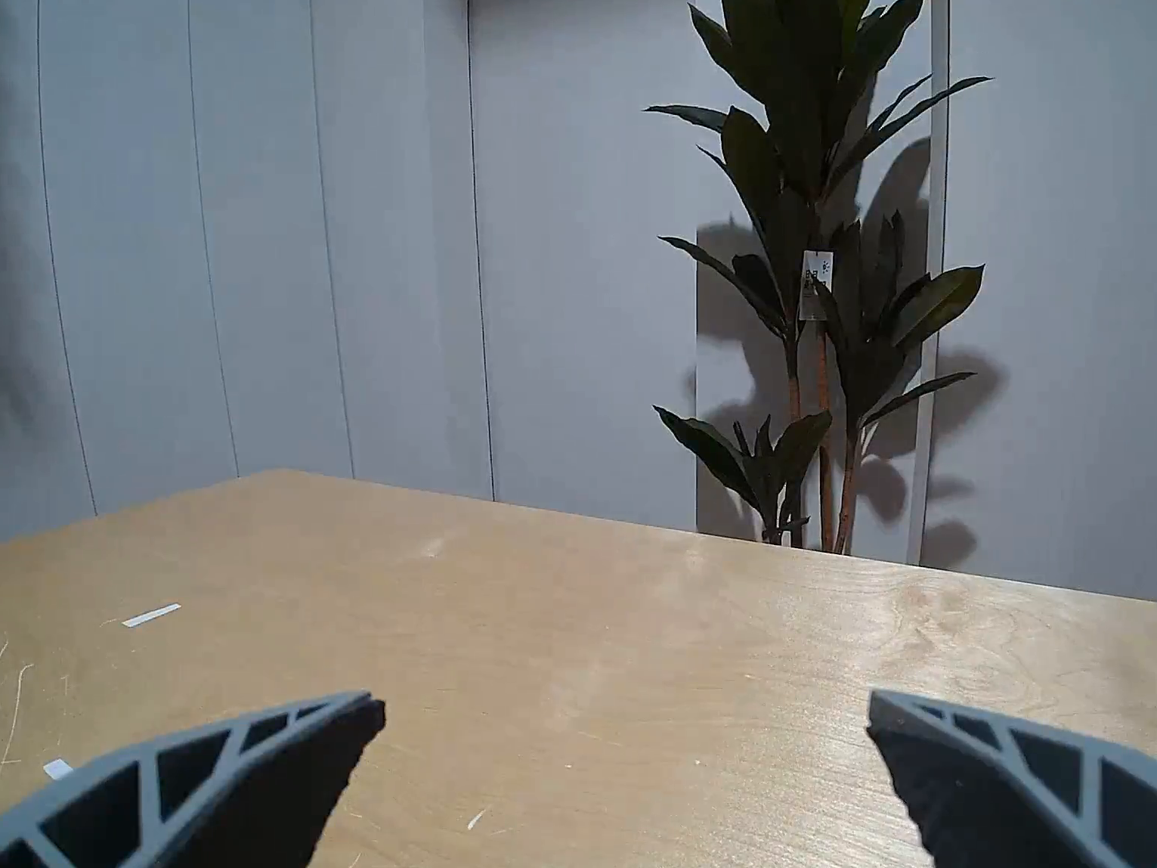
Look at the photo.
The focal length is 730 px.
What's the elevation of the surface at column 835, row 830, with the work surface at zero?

It's 0.0 inches up.

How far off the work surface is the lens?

It's 8.8 inches up.

